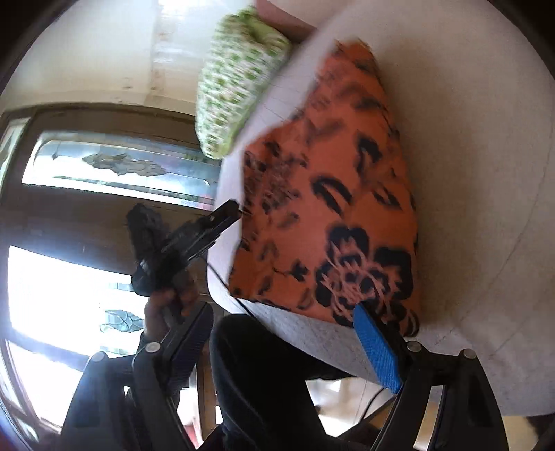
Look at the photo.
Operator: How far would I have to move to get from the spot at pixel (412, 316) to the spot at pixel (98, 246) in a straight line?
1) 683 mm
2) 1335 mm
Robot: 2)
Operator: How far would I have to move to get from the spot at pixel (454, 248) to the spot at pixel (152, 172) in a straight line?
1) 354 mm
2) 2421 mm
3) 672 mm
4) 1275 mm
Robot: 4)
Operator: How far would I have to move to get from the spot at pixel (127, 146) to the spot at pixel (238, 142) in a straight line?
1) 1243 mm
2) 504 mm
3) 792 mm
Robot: 3)
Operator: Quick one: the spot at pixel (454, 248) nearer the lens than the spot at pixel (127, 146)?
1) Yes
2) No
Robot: 1)
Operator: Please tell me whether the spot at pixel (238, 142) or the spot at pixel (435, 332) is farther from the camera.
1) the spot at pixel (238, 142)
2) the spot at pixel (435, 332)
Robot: 1)
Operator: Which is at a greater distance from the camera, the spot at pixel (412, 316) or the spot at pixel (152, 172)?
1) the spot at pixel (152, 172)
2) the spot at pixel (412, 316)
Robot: 1)
